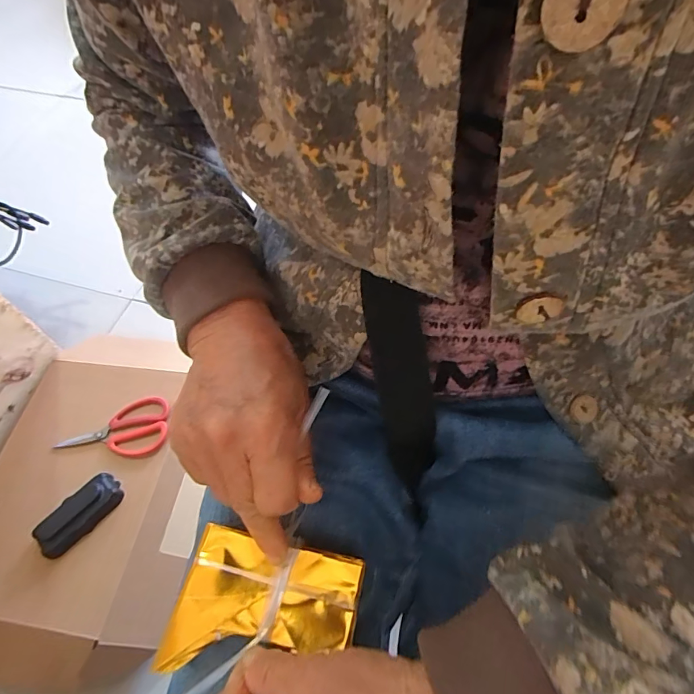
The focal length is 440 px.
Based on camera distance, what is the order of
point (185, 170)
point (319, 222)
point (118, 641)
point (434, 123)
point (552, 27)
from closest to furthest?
point (552, 27)
point (434, 123)
point (319, 222)
point (185, 170)
point (118, 641)

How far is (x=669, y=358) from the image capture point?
254 mm

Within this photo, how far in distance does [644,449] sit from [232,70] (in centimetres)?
29.9

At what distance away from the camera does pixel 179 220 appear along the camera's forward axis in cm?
27.9

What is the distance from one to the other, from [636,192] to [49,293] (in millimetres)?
1076

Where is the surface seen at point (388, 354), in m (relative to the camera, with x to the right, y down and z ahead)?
(0.023, 0.004, 0.246)

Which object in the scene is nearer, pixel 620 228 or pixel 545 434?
pixel 620 228

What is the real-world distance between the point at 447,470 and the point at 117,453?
0.51 meters

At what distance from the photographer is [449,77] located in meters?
0.12

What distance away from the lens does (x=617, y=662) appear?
0.14 m

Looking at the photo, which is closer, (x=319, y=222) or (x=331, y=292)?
(x=319, y=222)

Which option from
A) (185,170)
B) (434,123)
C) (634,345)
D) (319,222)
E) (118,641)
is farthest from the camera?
(118,641)

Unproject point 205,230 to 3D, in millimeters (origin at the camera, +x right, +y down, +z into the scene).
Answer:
(-88, -72, 274)

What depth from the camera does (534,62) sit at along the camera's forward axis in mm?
109

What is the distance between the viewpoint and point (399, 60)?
133mm

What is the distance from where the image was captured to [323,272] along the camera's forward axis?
0.846ft

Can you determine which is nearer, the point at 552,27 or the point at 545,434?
the point at 552,27

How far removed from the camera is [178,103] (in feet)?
0.92

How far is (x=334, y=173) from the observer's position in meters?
0.17

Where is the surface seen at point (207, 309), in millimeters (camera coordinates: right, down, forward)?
(-83, -22, 266)

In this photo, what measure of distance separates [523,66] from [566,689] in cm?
18.8

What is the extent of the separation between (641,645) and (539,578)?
4.1 centimetres

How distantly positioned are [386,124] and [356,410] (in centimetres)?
19.3
